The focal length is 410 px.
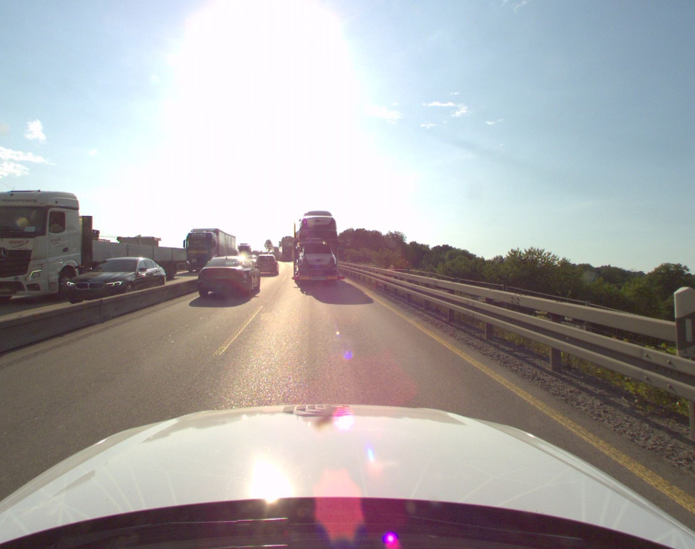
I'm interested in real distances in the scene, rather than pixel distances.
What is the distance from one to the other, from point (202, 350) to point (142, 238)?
1867 cm

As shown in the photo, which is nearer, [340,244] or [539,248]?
[340,244]

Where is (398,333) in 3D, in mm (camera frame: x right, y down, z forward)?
(931, 1097, 7937)

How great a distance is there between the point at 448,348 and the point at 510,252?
2355 inches

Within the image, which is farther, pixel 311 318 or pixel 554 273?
pixel 554 273

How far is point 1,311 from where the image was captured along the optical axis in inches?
411

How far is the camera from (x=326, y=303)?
1276 centimetres

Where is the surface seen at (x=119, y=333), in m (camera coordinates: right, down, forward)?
(-4.43, 1.14, 7.59)

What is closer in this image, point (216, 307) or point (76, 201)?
point (216, 307)

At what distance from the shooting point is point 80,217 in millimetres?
14486

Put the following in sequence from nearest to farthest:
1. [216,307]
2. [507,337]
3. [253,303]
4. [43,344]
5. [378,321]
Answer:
[43,344] < [507,337] < [378,321] < [216,307] < [253,303]

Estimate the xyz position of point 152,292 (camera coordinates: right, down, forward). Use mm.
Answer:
(-6016, 566, 12086)

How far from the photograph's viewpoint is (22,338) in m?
6.47

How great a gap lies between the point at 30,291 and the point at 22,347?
7048mm

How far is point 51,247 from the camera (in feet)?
40.4

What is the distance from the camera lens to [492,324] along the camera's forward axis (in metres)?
6.96

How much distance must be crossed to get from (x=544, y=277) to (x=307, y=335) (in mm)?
56129

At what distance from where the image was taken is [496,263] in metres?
58.8

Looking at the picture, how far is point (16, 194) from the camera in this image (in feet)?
39.4

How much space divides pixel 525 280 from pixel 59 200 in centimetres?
5377

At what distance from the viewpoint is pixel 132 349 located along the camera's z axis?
20.6ft

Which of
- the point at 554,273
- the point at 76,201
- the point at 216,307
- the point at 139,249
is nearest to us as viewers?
the point at 216,307

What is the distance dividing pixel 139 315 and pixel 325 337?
5.30 meters
